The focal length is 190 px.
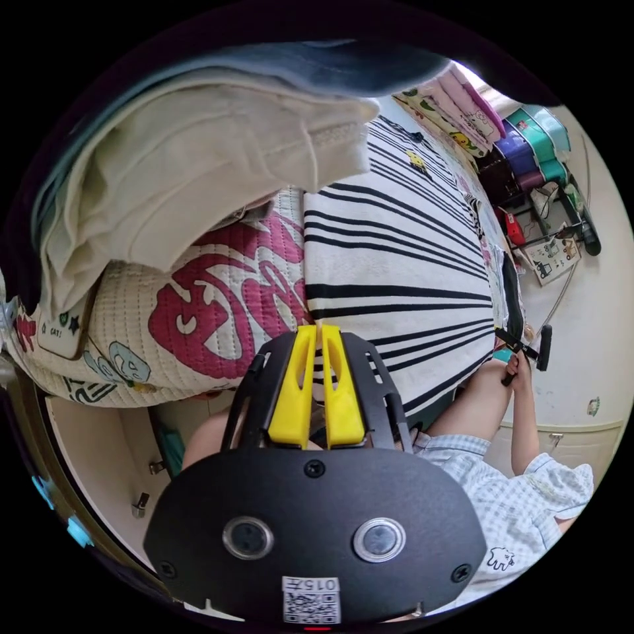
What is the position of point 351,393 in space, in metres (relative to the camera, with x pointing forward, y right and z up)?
(0.077, 0.014, -0.031)

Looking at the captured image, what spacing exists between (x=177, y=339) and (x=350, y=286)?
0.654 ft

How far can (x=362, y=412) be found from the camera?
0.069 metres

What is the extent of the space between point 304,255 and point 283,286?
50 millimetres

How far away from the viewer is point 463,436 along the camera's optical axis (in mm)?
386

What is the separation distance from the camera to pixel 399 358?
249 mm

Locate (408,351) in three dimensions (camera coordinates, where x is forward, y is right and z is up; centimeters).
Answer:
(25.7, 13.3, -4.2)

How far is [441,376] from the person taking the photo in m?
0.291

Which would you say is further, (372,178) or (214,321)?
(372,178)

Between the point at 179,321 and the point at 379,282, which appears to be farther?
the point at 379,282

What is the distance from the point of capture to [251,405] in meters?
0.069

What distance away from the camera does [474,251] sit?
0.436m

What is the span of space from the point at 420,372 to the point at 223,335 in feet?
0.924

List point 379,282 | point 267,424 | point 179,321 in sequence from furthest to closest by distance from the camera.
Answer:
1. point 379,282
2. point 179,321
3. point 267,424

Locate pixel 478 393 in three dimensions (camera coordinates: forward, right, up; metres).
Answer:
(0.492, 0.576, -0.255)

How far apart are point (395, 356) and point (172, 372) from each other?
0.273 metres

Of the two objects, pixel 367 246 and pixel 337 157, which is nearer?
pixel 337 157

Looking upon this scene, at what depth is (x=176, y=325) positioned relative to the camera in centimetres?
14.3

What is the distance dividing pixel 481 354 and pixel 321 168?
575 millimetres

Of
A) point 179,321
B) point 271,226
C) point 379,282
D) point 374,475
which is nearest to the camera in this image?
point 374,475

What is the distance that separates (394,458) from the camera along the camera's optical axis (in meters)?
0.047

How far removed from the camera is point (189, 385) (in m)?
0.167

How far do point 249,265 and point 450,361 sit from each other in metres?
0.381
